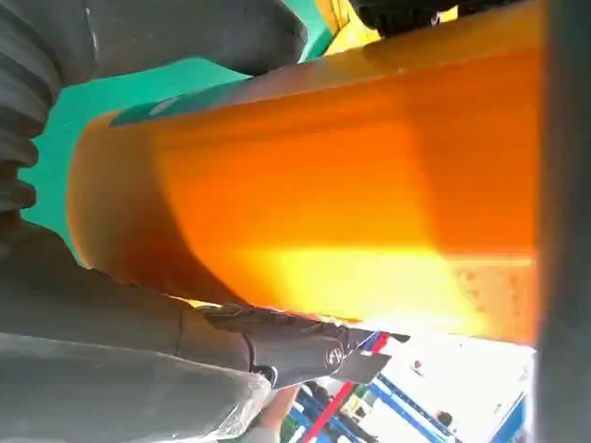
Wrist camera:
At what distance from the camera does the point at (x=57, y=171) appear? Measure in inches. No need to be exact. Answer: 10 in.
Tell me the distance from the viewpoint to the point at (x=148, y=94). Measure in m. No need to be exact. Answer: The camera is 0.28 m from the point at (x=148, y=94).
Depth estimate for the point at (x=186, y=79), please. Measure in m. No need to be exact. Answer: Estimated at 0.30 m.
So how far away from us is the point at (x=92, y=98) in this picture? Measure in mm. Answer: 253 mm or so.
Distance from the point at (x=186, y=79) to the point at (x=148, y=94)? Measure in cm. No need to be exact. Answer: Approximately 3 cm.
